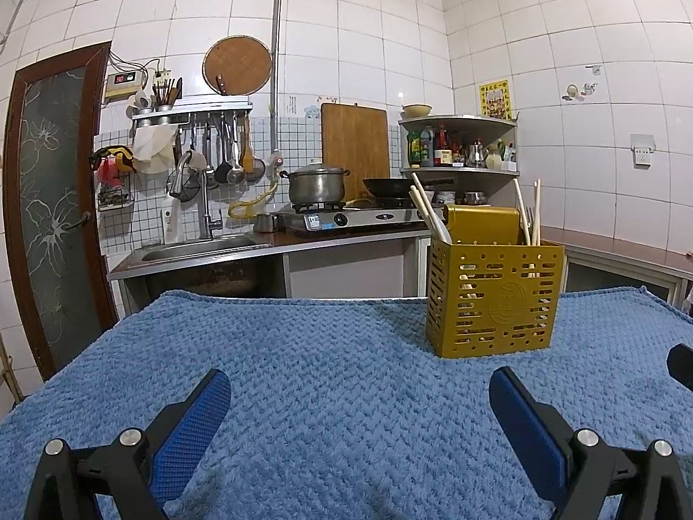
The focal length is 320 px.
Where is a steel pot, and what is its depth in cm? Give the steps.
Pixel: (319, 182)
Endpoints: (314, 163), (316, 203)
Size in the image = √((316 − 314)² + (203 − 163)²) = 40 px
Physical size ≈ 16.6 cm
Depth = focal length × physical size / size in the image = 320 × 16.6 / 40 = 132.8 cm
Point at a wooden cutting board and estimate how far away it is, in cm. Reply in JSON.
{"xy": [353, 133], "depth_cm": 164.9}
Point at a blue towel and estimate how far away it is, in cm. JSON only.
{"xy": [359, 482], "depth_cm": 18.2}
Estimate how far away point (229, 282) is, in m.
1.057
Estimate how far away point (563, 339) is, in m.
0.356
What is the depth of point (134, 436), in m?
0.061
